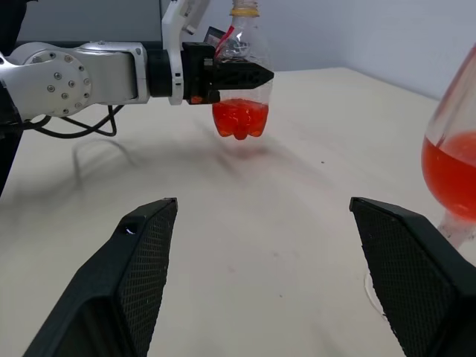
A gripper closing on the red drink at pixel (240, 118) needs an opening of about 6.3 cm.
